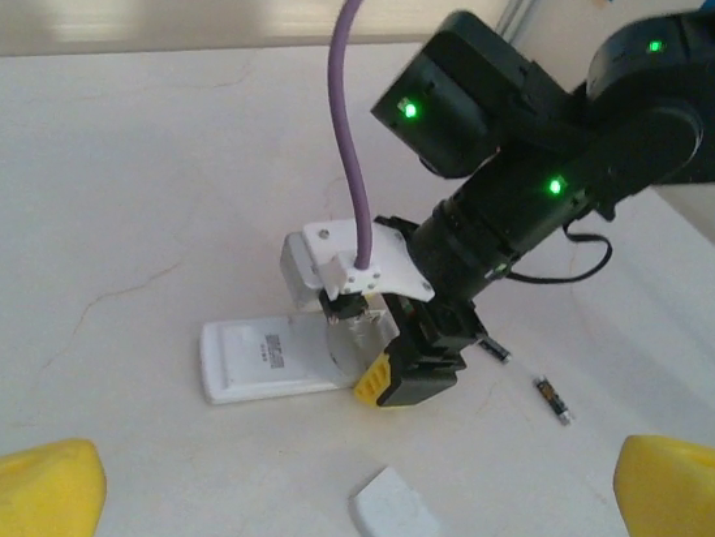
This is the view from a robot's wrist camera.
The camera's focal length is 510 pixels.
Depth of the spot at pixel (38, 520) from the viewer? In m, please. Around 0.076 m
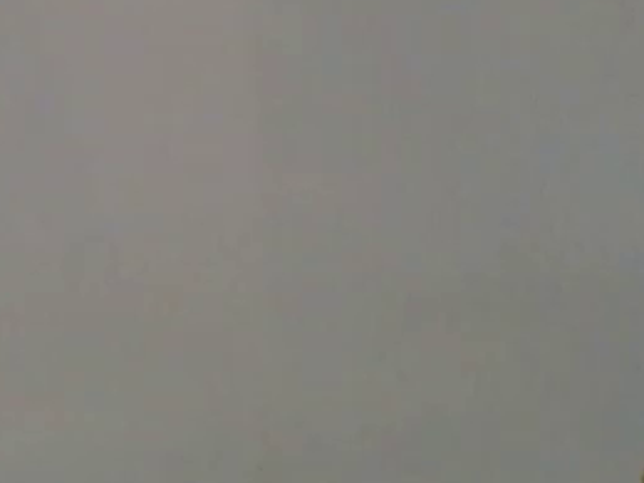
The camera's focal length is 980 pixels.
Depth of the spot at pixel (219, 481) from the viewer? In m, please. Around 0.191 m
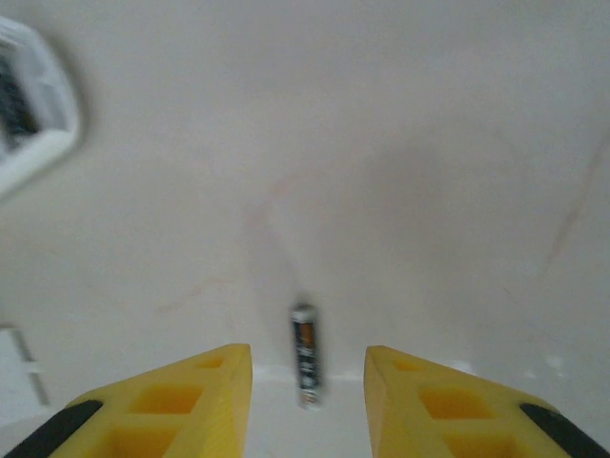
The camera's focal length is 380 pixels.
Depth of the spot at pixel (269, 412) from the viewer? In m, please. Around 0.166 m
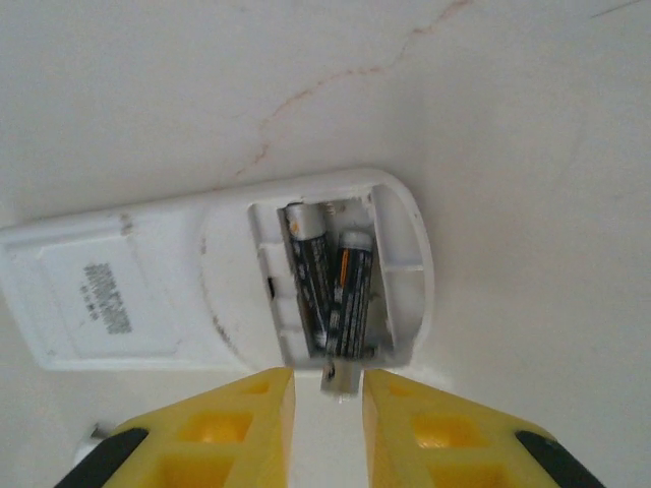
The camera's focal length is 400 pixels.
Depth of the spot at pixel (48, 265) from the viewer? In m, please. Around 0.128 m
